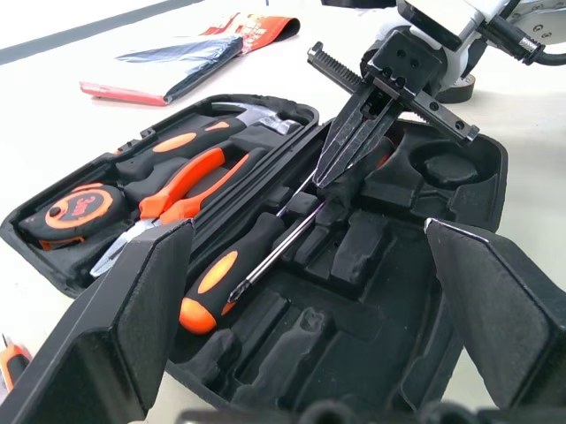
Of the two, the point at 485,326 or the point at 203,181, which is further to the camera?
the point at 203,181

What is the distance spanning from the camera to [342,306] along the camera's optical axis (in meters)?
0.182

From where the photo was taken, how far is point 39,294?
0.749ft

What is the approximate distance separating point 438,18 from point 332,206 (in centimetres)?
11.5

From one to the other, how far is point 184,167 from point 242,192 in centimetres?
6.0

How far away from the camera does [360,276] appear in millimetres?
183

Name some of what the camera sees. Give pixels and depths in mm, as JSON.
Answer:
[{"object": "screwdriver", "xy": [239, 275], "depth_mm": 188}]

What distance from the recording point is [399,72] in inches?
8.05

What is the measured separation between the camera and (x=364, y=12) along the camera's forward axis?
0.715 metres

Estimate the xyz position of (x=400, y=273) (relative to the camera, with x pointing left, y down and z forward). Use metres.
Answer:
(-0.064, 0.032, 0.192)

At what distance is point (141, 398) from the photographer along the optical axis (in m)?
0.067

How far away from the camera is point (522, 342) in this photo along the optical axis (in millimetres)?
63

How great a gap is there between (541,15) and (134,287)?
0.304m

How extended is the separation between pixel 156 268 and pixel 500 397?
0.074 metres

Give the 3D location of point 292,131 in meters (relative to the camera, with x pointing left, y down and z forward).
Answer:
(-0.008, -0.074, 0.306)

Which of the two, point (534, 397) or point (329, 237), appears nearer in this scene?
point (534, 397)

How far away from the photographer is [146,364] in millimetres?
68

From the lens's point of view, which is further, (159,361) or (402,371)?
(402,371)
